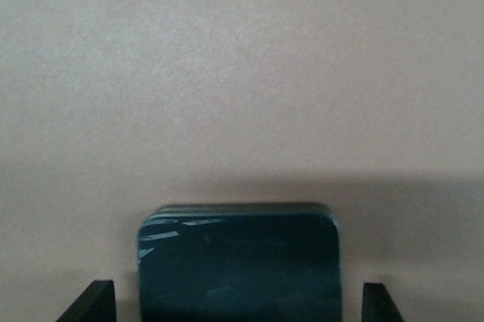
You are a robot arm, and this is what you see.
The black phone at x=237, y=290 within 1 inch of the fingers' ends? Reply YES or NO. YES
